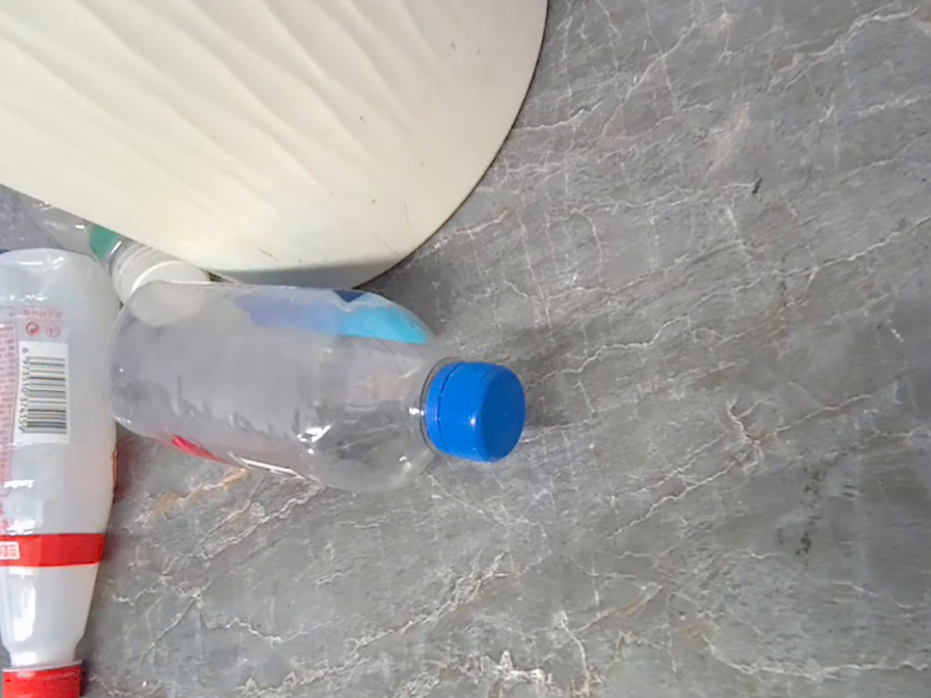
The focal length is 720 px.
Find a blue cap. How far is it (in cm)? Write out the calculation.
Location: (477, 390)
Edge pixels: (425, 404), (525, 418)
Size in pixels = √((525 − 425)² + (418 − 404)²) = 101 px
Physical size ≈ 3.3 cm
Depth = focal length × physical size / size in pixels = 720 × 3.3 / 101 = 23.5 cm
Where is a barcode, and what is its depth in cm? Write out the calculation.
Location: (42, 358)
Edge pixels: (41, 342), (41, 443)
Size in pixels = 443 − 342 = 101 px
Physical size ≈ 4.5 cm
Depth = focal length × physical size / size in pixels = 720 × 4.5 / 101 = 32.1 cm
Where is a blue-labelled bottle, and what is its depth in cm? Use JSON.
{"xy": [298, 381], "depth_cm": 23.4}
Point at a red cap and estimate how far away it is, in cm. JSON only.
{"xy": [34, 688], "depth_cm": 33.2}
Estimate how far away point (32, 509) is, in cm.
33.2
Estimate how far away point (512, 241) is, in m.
0.290
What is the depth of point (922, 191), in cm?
22.1
